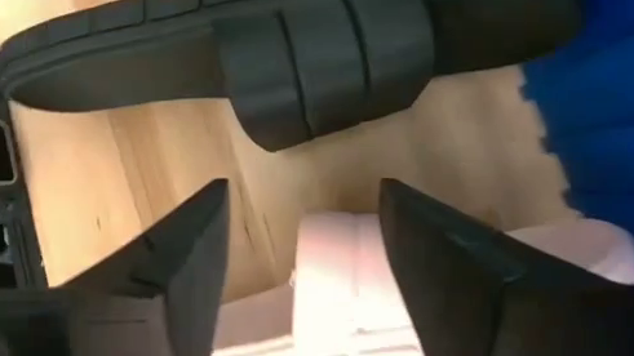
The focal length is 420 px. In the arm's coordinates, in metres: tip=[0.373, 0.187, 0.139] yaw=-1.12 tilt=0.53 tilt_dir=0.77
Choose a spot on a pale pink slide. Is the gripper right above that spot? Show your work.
Pale pink slide: at (347, 262)
Going straight down, the gripper lands at: (335, 188)
Gap right in the picture ≈ 0.007 m
Gap up in the picture ≈ -0.026 m
Picture right, in the arm's axes = (cos(yaw), sin(yaw)) = (cos(-1.12), sin(-1.12)) = (0.436, -0.900)
Picture up, in the arm's axes = (-sin(yaw), cos(yaw)) = (0.900, 0.436)
Move = gap right · picture right + gap up · picture up = 0.007 · (0.436, -0.900) + (-0.026) · (0.900, 0.436) = (-0.020, -0.018) m
New position = tip + move = (0.373, 0.187) + (-0.020, -0.018) = (0.353, 0.169) m
Distance to move = √((-0.020)² + (-0.018)²) = 0.027 m
Lined up (within 0.02 m)? 0.027 ≥ 0.02, so no
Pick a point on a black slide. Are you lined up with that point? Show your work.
Black slide: at (289, 36)
Going straight down, the gripper lands at: (335, 188)
Gap right in the picture ≈ -0.011 m
Gap up in the picture ≈ 0.058 m
Picture right, in the arm's axes = (cos(yaw), sin(yaw)) = (cos(-1.12), sin(-1.12)) = (0.436, -0.900)
Picture up, in the arm's axes = (-sin(yaw), cos(yaw)) = (0.900, 0.436)
Move = gap right · picture right + gap up · picture up = -0.011 · (0.436, -0.900) + 0.058 · (0.900, 0.436) = (0.047, 0.035) m
New position = tip + move = (0.373, 0.187) + (0.047, 0.035) = (0.420, 0.222) m
Distance to move = √(0.047² + 0.035²) = 0.059 m
Lined up (within 0.02 m)? 0.059 ≥ 0.02, so no
